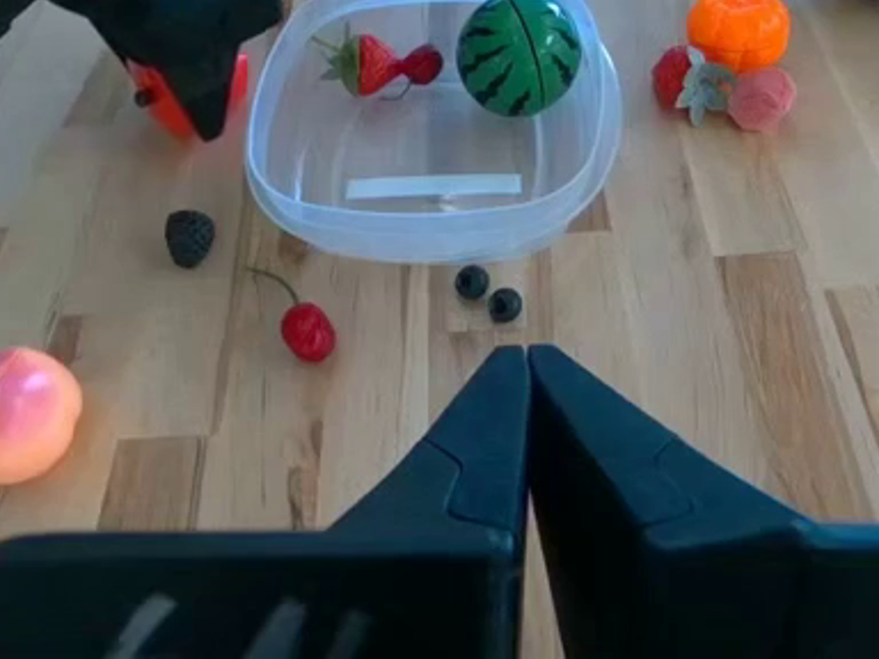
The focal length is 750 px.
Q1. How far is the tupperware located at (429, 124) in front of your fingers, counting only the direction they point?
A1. Something like 312 mm.

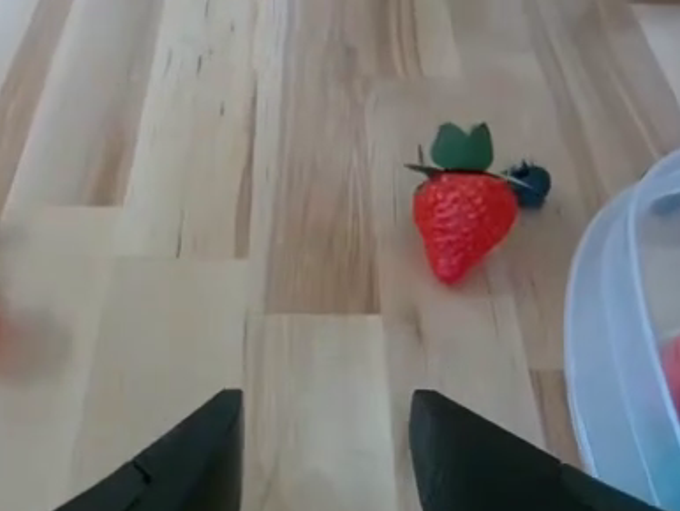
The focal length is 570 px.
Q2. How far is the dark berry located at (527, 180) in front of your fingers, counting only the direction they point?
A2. Something like 107 mm.

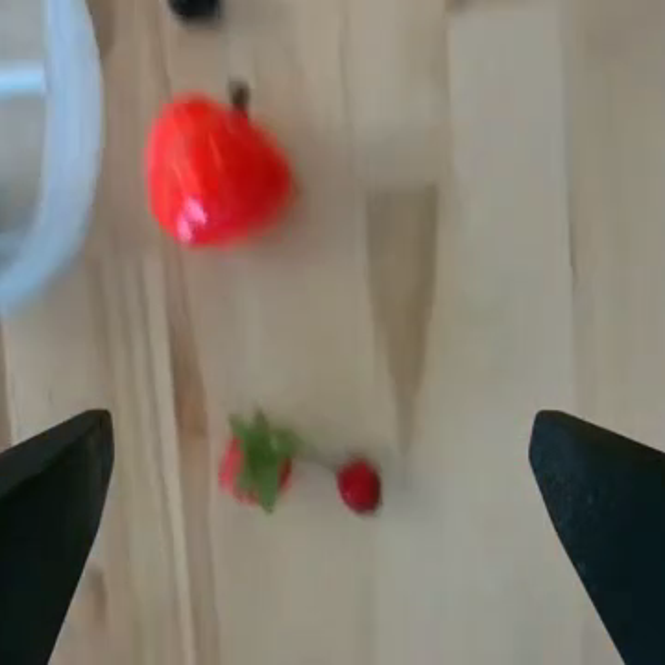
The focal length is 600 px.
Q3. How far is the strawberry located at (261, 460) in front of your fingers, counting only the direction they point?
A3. Something like 133 mm.

